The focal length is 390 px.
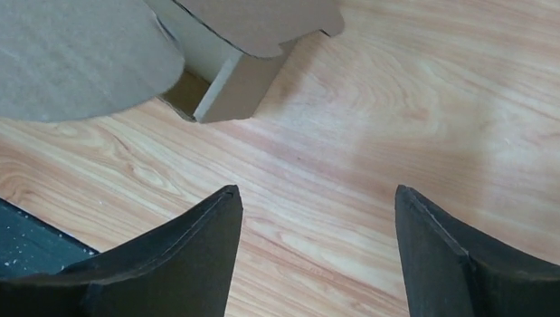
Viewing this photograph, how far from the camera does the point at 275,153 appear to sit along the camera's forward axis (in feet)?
0.761

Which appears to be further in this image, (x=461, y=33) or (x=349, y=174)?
(x=349, y=174)

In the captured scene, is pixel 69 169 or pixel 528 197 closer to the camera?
pixel 528 197

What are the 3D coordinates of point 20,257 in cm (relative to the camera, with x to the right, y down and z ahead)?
(-21.1, 8.1, 33.8)

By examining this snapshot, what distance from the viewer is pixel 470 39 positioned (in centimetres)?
17.9

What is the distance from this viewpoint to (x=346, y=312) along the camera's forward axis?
22.9 centimetres

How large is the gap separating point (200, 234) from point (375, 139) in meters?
0.130

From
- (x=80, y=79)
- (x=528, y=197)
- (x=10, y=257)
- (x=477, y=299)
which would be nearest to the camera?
(x=477, y=299)

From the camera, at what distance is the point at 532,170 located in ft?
0.580

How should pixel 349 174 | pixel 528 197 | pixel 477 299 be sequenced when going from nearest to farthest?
pixel 477 299
pixel 528 197
pixel 349 174

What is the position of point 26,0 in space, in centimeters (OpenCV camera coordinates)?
(-5.5, -3.5, 9.0)

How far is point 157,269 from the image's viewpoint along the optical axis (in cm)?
7.8

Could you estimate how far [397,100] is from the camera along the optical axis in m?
0.198

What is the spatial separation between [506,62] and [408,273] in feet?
0.389

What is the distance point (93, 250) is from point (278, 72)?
7.92 inches

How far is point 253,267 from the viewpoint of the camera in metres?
0.251

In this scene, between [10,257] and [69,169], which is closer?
[69,169]

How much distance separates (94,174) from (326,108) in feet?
0.597

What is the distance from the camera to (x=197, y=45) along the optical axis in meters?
0.240

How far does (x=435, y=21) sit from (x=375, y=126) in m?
0.060

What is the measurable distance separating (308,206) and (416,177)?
65mm

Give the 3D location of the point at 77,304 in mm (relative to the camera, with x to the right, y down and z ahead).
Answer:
(-26, 19, 54)

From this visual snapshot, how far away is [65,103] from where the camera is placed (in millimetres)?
89
